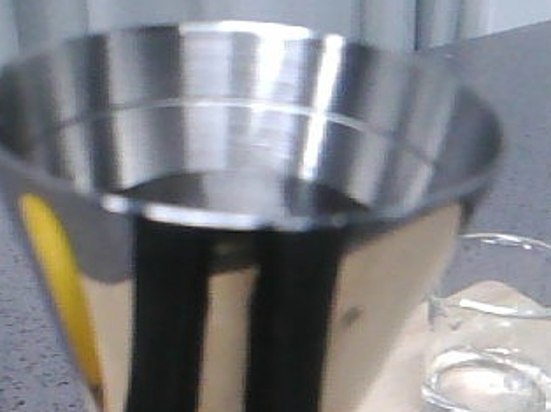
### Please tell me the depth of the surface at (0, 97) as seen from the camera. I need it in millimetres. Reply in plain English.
Relative to the camera, the surface at (0, 97) sits at a depth of 86 mm.

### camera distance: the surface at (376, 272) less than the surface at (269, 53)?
Yes.

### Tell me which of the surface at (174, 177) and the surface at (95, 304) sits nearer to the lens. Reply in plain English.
Checking the surface at (174, 177) against the surface at (95, 304), the one with less depth is the surface at (95, 304).

